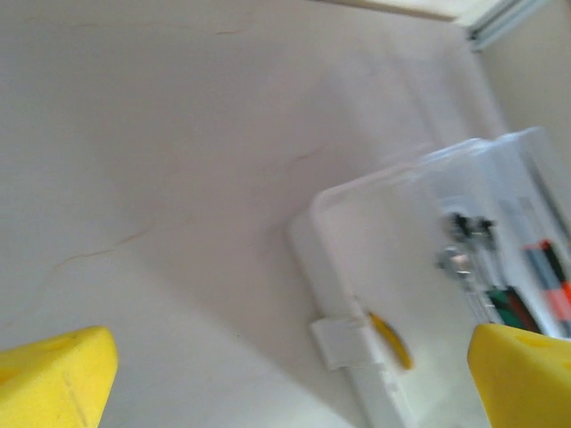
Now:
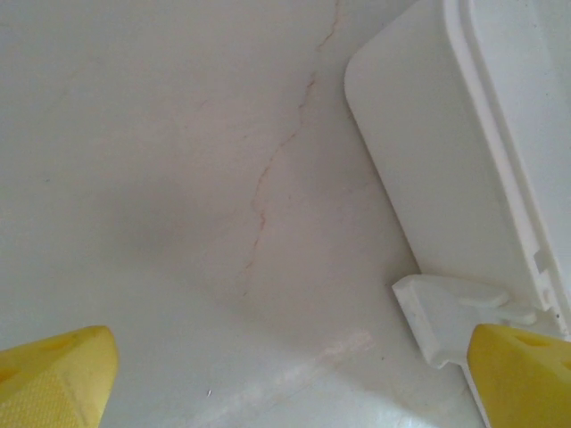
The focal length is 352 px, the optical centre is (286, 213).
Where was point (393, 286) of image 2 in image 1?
[310, 325]
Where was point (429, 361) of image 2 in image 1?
[329, 367]
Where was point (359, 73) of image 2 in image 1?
[289, 228]
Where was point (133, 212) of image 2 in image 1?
[195, 281]
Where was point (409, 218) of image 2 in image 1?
[314, 291]
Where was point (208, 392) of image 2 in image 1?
[219, 369]
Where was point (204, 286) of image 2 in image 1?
[221, 316]
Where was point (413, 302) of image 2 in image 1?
[318, 332]
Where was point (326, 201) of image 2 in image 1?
[276, 282]
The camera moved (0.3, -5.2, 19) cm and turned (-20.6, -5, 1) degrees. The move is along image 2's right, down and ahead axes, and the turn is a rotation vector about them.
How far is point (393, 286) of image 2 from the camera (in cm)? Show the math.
Same point in image 1: (310, 325)
Lens distortion: small
Without the rotation = (310, 325) rotated by (20.6, 5, -1) degrees = (340, 195)
Disparity in y = 195 - 286 = -91 px
Pixels from centre = 195 - 213 = -18 px
Depth = (focal length * move down - pixels from centre * move ahead) / disparity = (352 * (-5.2) - (-18) * 19) / (-91) = (-1830.4 - (-342)) / (-91) = -1488.4 / (-91) = 16.4 cm
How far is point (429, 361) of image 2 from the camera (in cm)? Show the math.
Same point in image 1: (329, 367)
Lens distortion: small
Without the rotation = (329, 367) rotated by (20.6, 5, -1) degrees = (357, 232)
Disparity in y = 232 - 361 = -129 px
Pixels from centre = 232 - 213 = 19 px
Depth = (focal length * move down - pixels from centre * move ahead) / disparity = (352 * (-5.2) - 19 * 19) / (-129) = (-1830.4 - 361) / (-129) = -2191.4 / (-129) = 17.0 cm
